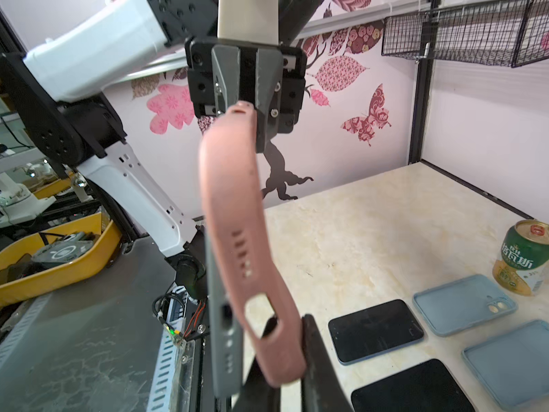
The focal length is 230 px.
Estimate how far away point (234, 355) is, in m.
0.07
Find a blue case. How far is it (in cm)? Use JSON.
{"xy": [456, 305], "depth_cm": 40.7}
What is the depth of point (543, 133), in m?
0.51
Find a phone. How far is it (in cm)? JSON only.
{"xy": [369, 332], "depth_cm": 39.0}
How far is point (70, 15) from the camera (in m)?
0.50
